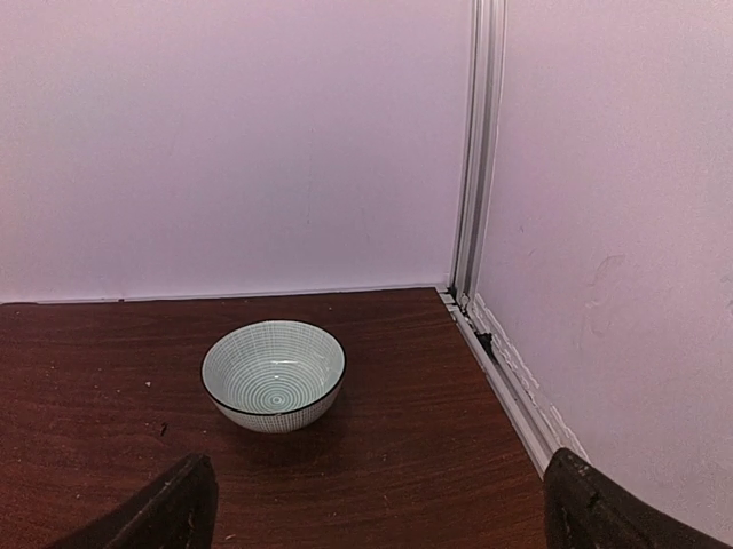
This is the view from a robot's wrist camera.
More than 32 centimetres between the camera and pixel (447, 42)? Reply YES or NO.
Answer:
YES
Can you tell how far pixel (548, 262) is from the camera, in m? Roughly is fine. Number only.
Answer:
0.35
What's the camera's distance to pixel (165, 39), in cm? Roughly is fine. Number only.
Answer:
35
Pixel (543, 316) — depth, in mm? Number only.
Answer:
366
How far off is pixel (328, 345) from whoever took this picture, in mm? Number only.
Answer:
310
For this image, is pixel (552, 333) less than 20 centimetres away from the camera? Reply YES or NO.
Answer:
NO
